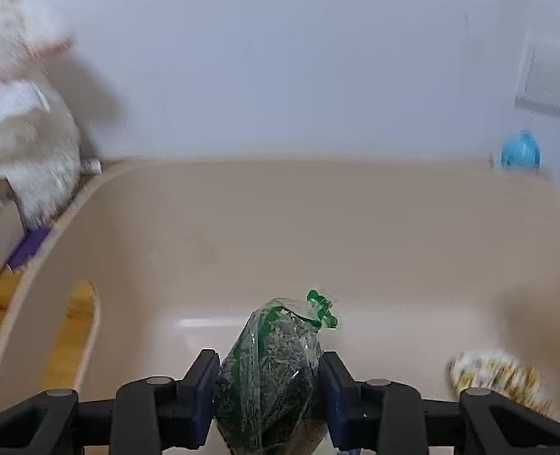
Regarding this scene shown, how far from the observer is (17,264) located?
33.8 cm

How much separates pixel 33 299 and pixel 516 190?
26.6cm

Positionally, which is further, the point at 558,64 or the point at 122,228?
the point at 558,64

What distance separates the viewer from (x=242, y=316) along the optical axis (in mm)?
296

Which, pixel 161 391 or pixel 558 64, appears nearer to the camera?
pixel 161 391

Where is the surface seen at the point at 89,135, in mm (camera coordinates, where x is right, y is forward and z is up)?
(-215, 479, 106)

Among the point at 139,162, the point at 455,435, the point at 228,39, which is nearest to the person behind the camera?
the point at 455,435

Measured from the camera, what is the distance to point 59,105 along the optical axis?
393mm

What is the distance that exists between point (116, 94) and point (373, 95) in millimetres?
280

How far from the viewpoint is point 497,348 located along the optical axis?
0.29m

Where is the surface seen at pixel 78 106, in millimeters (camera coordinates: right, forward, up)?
(-221, 457, 135)

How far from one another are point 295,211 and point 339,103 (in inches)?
10.52

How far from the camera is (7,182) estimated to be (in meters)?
0.34

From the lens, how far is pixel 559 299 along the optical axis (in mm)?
261

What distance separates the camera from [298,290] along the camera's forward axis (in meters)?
0.29

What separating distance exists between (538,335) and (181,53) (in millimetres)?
411

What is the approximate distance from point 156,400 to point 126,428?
0.067 ft

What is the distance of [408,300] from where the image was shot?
0.30m

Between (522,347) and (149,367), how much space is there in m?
0.25

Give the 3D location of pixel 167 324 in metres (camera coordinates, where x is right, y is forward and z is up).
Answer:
(-0.073, 0.286, -0.063)

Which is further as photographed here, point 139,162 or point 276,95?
point 276,95

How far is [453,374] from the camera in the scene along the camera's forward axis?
25.6 centimetres

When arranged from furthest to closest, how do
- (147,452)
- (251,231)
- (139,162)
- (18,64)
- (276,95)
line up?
1. (276,95)
2. (18,64)
3. (251,231)
4. (139,162)
5. (147,452)
